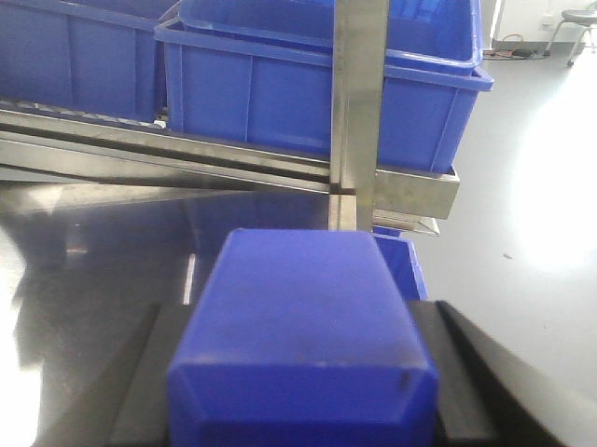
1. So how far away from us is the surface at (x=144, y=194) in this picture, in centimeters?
approximately 66.5 centimeters
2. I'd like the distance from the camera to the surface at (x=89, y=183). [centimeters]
approximately 70.7 centimeters
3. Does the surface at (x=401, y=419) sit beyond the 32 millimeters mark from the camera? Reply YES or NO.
YES
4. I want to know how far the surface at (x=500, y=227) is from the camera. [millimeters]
approximately 2040 millimeters
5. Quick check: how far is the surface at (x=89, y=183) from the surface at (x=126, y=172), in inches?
approximately 2.3 inches
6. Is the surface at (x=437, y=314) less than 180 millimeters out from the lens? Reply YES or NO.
YES
